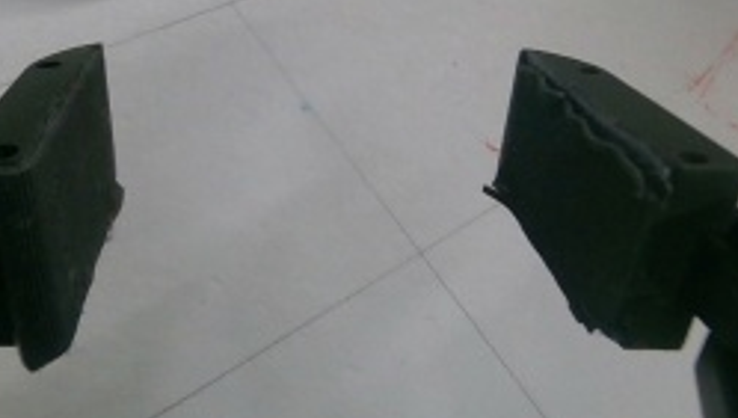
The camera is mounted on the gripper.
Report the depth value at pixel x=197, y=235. Estimated at 15.2 centimeters.
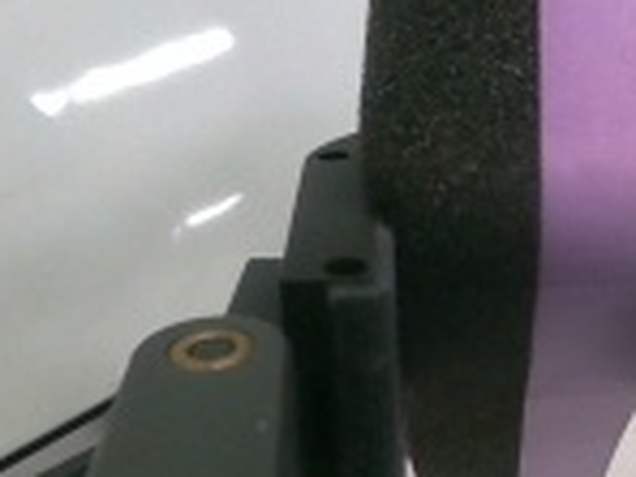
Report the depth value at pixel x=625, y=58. Estimated at 8.9 centimeters.
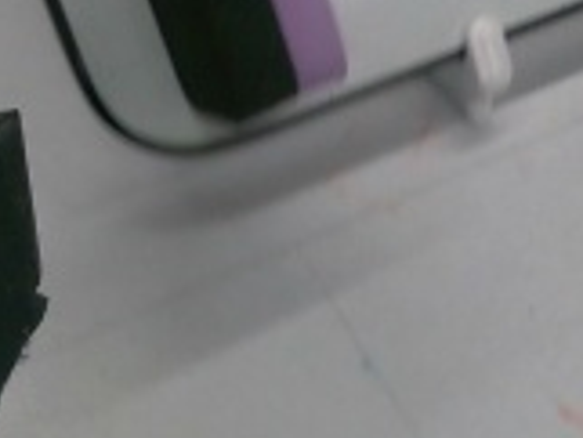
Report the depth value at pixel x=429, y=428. Estimated at 20.2 centimeters.
